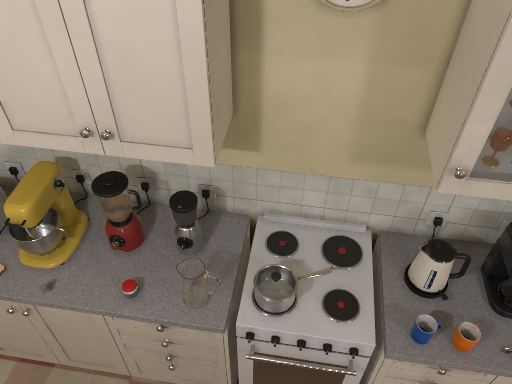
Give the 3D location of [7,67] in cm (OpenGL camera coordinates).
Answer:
(-77.8, 39.0, -137.7)

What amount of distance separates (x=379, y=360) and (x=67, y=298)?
51.78 inches

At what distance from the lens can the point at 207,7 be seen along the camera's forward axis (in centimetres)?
118.6

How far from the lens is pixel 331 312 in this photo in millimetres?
1783

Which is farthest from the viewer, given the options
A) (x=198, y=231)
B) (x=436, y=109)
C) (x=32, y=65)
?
(x=198, y=231)

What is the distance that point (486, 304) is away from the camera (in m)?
1.827

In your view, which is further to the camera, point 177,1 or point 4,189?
point 4,189

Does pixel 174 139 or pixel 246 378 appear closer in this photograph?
pixel 174 139

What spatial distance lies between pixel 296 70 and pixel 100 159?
1038 millimetres

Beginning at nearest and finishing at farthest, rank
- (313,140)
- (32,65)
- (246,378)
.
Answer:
(32,65), (313,140), (246,378)

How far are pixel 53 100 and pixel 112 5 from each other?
0.432 m

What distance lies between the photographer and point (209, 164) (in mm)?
1523

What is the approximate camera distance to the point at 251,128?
180.1 cm

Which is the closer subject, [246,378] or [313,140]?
[313,140]

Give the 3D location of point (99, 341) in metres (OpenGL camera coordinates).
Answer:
(-0.756, -0.723, -2.124)

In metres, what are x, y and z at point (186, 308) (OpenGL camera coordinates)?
(-0.285, -0.478, -1.801)

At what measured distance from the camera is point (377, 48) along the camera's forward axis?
1.483 metres

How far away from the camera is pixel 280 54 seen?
1553 mm

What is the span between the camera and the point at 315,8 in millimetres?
1422

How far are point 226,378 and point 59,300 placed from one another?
89.5 centimetres

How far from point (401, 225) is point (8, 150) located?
6.267ft

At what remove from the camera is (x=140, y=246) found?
202.5cm

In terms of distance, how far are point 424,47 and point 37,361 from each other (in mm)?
2596
